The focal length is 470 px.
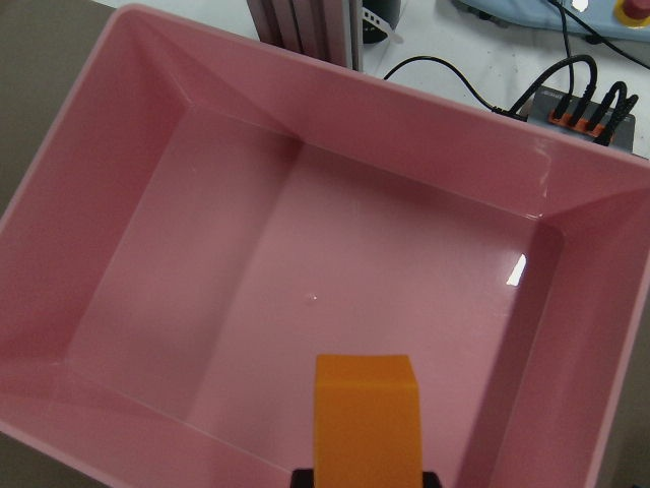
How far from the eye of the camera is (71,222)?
0.302 m

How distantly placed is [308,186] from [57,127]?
0.538ft

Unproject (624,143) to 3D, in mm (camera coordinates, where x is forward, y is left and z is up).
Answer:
(419, -266, 88)

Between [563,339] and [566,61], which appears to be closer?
[563,339]

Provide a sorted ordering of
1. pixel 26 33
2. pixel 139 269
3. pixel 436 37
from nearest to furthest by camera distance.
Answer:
1. pixel 139 269
2. pixel 26 33
3. pixel 436 37

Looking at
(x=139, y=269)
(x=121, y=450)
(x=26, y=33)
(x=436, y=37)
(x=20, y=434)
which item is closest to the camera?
(x=20, y=434)

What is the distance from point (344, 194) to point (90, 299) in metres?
0.201

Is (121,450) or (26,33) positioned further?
(26,33)

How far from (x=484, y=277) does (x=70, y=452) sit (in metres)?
0.265

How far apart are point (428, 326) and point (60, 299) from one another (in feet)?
0.816

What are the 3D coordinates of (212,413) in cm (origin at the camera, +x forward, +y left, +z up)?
(31.8, 7.7, -11.5)

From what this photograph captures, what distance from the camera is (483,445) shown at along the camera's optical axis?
0.299 m

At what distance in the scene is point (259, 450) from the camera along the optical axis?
31.0 centimetres

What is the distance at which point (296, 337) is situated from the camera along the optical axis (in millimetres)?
325

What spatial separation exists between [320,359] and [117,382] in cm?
24.1

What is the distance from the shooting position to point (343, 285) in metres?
0.330

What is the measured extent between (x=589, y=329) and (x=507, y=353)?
69 mm

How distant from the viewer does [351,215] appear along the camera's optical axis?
342mm

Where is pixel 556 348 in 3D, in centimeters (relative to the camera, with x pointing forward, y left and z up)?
(28.2, -13.8, -6.3)

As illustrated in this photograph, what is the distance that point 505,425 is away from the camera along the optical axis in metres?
0.301

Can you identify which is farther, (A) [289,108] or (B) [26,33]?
(B) [26,33]

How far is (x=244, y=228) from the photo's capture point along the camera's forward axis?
346 mm

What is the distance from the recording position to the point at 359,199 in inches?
13.55
